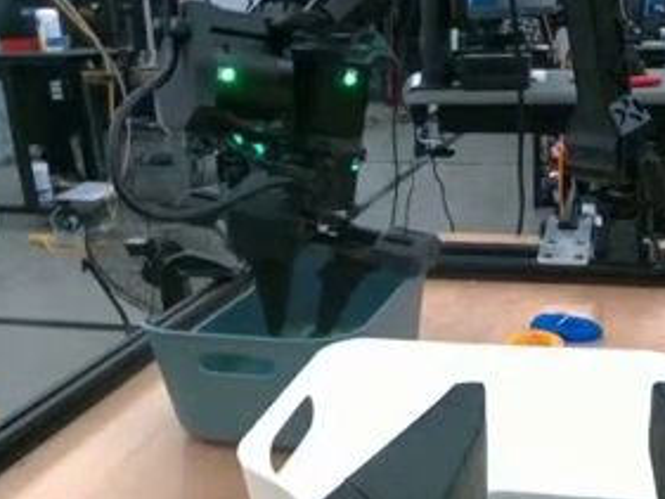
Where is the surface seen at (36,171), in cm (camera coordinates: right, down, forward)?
(-140.9, -37.7, 412.2)

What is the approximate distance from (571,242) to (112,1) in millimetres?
4060

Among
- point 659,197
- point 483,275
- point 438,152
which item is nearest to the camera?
point 659,197

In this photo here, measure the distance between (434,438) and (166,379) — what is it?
0.414 meters

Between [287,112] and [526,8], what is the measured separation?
943 mm

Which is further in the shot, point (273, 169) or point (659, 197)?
point (659, 197)

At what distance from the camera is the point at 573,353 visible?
1.272 ft

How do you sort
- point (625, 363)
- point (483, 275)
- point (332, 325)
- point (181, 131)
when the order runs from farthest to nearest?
point (483, 275) > point (332, 325) > point (181, 131) > point (625, 363)

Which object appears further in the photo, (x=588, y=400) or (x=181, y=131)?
(x=181, y=131)

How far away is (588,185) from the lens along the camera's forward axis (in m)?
0.736

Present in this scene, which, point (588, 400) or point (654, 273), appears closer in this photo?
point (588, 400)

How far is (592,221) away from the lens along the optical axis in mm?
764

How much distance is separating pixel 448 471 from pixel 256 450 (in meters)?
0.263

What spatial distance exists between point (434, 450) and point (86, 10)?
450.3cm

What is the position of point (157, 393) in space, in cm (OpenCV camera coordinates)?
(-11.9, 10.2, 57.2)

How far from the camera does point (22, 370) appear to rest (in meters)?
2.751

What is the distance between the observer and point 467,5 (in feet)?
3.754

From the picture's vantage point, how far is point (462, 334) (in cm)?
63.1

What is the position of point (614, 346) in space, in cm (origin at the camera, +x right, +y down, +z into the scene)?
(22.4, 7.8, 58.1)

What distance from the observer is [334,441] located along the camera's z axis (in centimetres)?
40.4

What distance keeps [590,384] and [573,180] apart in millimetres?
419

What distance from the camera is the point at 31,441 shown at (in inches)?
20.07

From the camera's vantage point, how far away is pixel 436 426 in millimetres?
88
